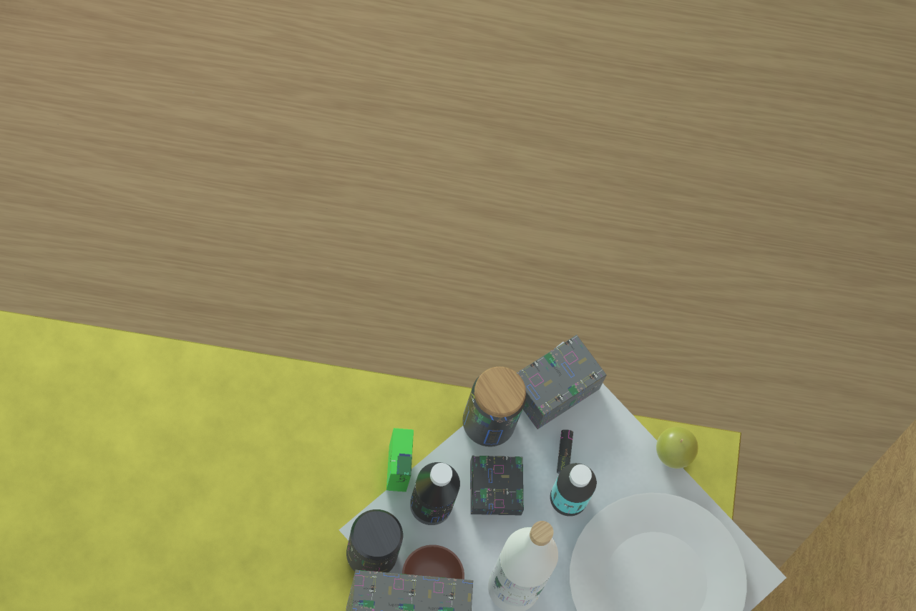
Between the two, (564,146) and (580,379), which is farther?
(564,146)

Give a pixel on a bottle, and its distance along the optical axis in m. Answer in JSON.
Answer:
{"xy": [523, 567], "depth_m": 3.207}

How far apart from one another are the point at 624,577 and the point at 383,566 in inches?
14.23

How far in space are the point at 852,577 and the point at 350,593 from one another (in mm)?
838

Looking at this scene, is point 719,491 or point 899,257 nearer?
point 719,491

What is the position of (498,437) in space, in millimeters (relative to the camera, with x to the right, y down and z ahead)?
(59, 192, 3437)

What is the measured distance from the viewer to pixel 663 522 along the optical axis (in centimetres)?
345.9

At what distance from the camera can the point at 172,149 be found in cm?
460.8

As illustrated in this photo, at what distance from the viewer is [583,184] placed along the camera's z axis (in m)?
4.673

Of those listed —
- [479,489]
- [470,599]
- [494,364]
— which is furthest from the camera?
[494,364]

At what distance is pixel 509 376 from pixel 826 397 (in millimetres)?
1361

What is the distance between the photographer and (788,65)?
4.815 metres

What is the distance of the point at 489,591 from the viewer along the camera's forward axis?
3.398 meters

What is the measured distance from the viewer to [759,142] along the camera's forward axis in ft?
15.572

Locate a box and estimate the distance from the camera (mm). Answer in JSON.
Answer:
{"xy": [497, 485], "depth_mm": 3432}

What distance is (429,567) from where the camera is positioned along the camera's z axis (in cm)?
340.3

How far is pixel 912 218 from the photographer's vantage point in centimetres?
472.1

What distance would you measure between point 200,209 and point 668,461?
1431 mm

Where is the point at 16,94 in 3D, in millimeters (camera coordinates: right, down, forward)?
(-865, -414, 4615)
